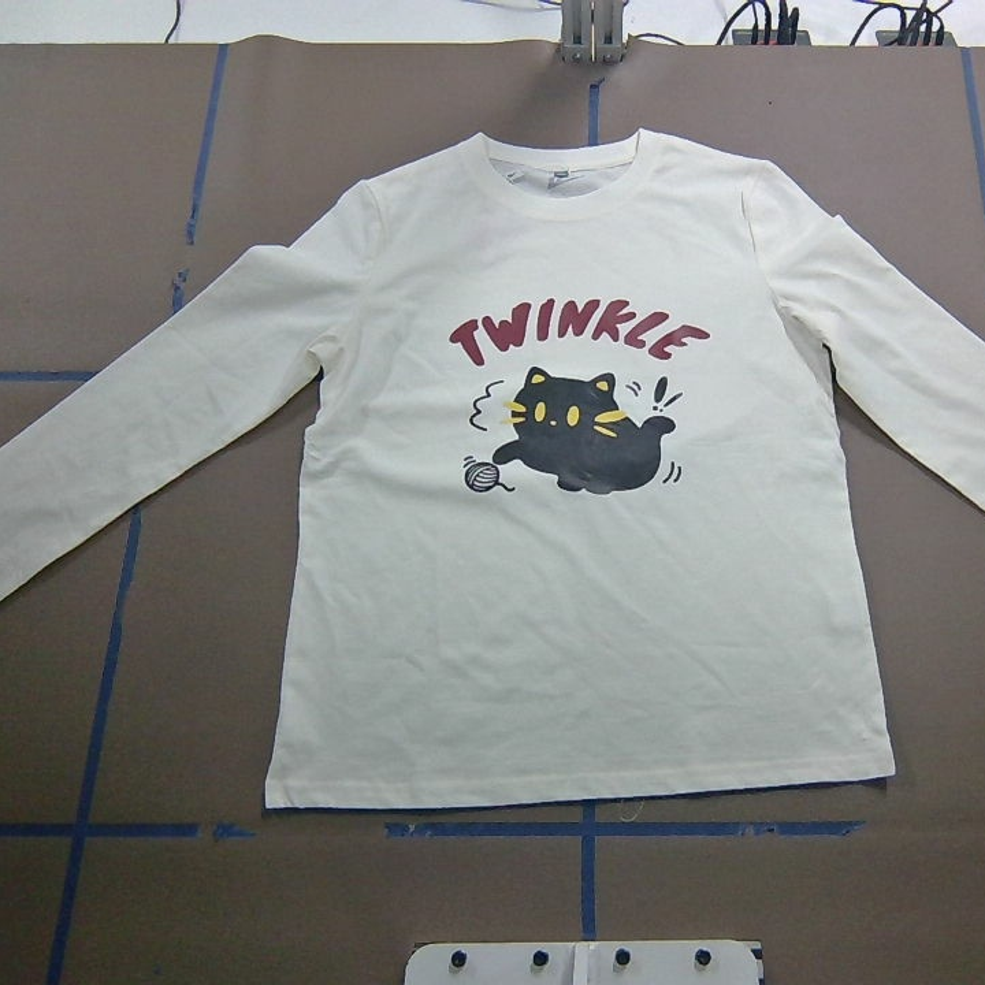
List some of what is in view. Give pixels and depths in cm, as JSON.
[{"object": "aluminium frame post", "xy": [593, 32], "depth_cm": 99.3}]
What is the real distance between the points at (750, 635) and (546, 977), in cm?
30.8
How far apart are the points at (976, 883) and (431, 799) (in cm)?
43.3
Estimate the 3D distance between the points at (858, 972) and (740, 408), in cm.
47.4
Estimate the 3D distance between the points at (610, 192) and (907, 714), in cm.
57.5
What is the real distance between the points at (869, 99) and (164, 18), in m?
0.867
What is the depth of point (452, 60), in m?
1.033
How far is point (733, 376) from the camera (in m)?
0.896
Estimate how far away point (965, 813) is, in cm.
76.5
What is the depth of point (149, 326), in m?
0.908
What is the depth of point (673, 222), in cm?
95.5
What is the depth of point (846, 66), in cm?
103.3
